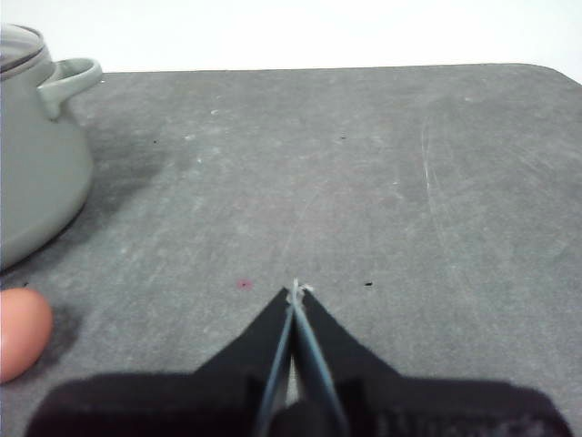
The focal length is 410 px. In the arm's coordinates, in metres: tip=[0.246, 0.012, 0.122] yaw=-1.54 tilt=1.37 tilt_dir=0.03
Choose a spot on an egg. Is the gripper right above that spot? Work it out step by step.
Egg: pixel (20, 334)
Going straight down, the gripper lands: below the picture
Error right in the picture ~ -0.151 m
Error up in the picture ~ 0.057 m
Picture right, in the arm's axes = (cos(yaw), sin(yaw)) = (cos(-1.54), sin(-1.54)) = (0.031, -1.000)
Picture up, in the arm's axes = (-sin(yaw), cos(yaw)) = (1.000, 0.031)
Move = error right * picture right + error up * picture up = -0.151 * (0.031, -1.000) + 0.057 * (1.000, 0.031) = (0.052, 0.153) m
New position = tip + move = (0.246, 0.012) + (0.052, 0.153) = (0.298, 0.165) m
Length of the move = sqrt(0.052**2 + 0.153**2) = 0.162 m
Lined up (within 0.02 m)? 0.162 >= 0.02, so no
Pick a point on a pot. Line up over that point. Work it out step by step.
Pot: pixel (36, 174)
Going straight down, the gripper lands: below the picture
Error right in the picture ~ -0.183 m
Error up in the picture ~ 0.162 m
Picture right, in the arm's axes = (cos(yaw), sin(yaw)) = (cos(-1.54), sin(-1.54)) = (0.031, -1.000)
Picture up, in the arm's axes = (-sin(yaw), cos(yaw)) = (1.000, 0.031)
Move = error right * picture right + error up * picture up = -0.183 * (0.031, -1.000) + 0.162 * (1.000, 0.031) = (0.156, 0.188) m
New position = tip + move = (0.246, 0.012) + (0.156, 0.188) = (0.402, 0.200) m
Length of the move = sqrt(0.156**2 + 0.188**2) = 0.244 m
Lined up already (within 0.02 m)? 0.244 >= 0.02, so no
